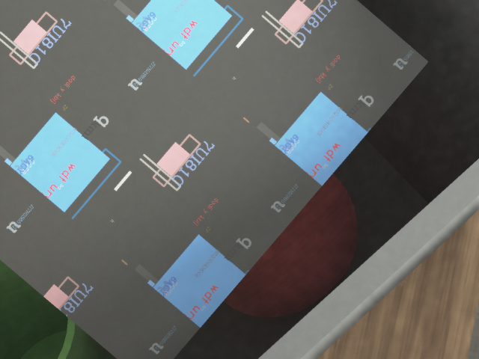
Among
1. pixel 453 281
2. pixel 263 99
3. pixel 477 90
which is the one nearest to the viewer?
pixel 263 99

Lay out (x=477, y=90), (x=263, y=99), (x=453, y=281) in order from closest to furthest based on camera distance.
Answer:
(x=263, y=99)
(x=477, y=90)
(x=453, y=281)

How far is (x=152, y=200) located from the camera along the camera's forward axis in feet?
1.186

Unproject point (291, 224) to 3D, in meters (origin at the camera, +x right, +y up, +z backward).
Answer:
(0.023, -0.020, -0.458)

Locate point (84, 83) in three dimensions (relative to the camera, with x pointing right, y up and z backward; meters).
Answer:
(-0.054, 0.033, -0.361)

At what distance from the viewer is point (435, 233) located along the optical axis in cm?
31.8

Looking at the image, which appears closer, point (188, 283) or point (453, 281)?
point (188, 283)

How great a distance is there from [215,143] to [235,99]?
0.66 inches

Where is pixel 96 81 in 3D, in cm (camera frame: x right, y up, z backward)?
(-5.0, 3.4, -36.1)

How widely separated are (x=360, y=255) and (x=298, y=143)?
0.616ft

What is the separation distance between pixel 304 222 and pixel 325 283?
0.033 meters

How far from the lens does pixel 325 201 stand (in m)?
0.468

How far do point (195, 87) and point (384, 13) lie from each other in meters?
0.107

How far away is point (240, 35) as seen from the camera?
360 millimetres

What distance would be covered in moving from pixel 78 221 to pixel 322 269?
14.2cm

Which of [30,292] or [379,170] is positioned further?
[379,170]

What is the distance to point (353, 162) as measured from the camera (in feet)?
1.805

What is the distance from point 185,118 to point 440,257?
22.6 centimetres

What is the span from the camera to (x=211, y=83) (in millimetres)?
361

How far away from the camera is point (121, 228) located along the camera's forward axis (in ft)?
1.187

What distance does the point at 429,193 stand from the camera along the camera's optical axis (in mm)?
533

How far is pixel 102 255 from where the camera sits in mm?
362

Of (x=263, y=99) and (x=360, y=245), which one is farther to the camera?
(x=360, y=245)
